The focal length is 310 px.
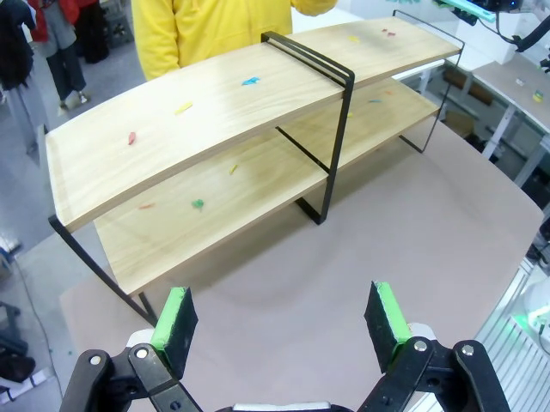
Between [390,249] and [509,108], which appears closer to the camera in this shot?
[390,249]

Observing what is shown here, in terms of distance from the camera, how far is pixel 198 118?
1.208 ft

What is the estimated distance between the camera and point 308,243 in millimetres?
655

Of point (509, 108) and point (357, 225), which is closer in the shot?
point (357, 225)

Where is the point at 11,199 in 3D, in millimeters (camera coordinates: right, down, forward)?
(-2020, -84, 1780)

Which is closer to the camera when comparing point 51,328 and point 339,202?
point 339,202

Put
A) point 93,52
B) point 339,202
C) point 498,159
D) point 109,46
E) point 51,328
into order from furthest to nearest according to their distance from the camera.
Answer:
point 109,46, point 93,52, point 498,159, point 51,328, point 339,202

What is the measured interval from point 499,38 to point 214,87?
2.120 metres

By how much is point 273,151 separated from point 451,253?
0.464 meters

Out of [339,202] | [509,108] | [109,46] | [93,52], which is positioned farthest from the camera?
[109,46]

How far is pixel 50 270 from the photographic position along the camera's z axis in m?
1.474

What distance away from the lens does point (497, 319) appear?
2.166 feet

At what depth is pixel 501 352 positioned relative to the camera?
607 millimetres

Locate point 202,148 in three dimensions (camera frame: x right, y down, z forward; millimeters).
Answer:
(-80, -69, 336)

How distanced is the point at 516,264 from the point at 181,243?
2.527 feet

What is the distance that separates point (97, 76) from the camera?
262.1cm

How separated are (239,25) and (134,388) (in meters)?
0.710

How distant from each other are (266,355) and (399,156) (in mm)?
621

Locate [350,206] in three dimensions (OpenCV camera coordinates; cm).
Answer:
(17.6, -1.0, 71.2)

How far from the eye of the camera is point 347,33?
0.536 meters

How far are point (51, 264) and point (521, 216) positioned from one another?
220.7 cm

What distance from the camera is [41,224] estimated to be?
5.437 ft

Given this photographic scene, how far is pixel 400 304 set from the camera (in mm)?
571
